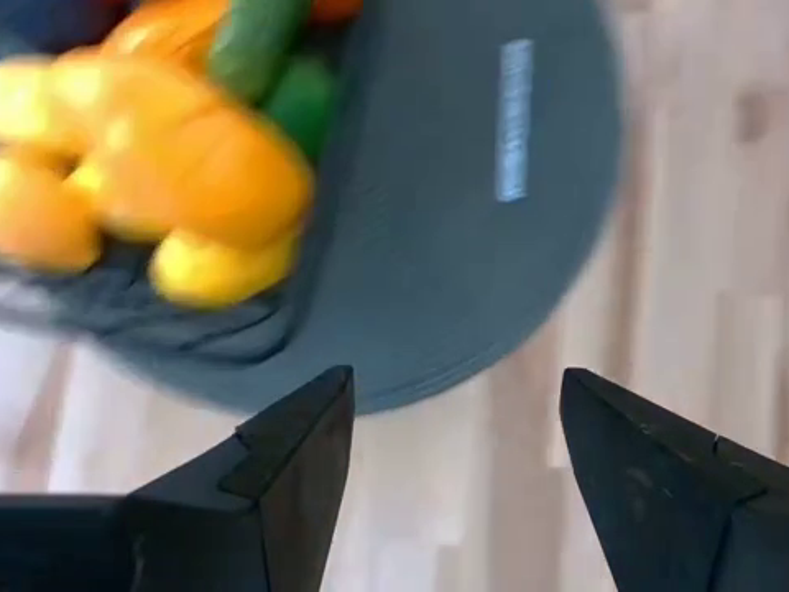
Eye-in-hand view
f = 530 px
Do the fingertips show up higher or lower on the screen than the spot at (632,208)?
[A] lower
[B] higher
[A]

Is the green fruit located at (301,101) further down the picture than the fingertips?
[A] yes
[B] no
[B]

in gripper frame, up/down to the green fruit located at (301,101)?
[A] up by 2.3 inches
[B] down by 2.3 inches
[A]

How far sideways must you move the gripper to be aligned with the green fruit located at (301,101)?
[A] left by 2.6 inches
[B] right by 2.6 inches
[A]

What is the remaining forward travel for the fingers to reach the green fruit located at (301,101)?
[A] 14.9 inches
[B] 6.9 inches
[B]

